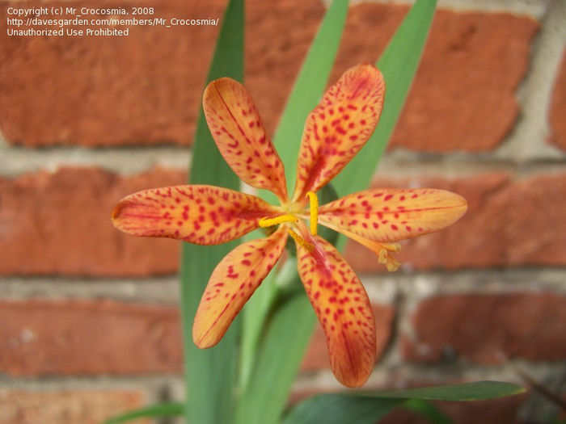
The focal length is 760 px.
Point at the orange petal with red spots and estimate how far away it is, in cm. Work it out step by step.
Pixel: (190, 214)
Opposite edges: (112, 214), (279, 212)
Apparent size = √((279 − 112)² + (214 − 212)²) = 167 px
Physical size ≈ 2.4 cm
Distance = focal length × physical size / apparent size = 760 × 2.4 / 167 = 10.9 cm
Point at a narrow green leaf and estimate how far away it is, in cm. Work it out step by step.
Pixel: (456, 391)
Opposite edges: (367, 396), (524, 388)
Apparent size = √((524 − 367)² + (396 − 388)²) = 157 px
Physical size ≈ 2.3 cm
Distance = focal length × physical size / apparent size = 760 × 2.3 / 157 = 11.1 cm
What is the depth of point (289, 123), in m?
0.141
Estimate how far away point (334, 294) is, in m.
0.113
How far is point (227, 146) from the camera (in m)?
0.113
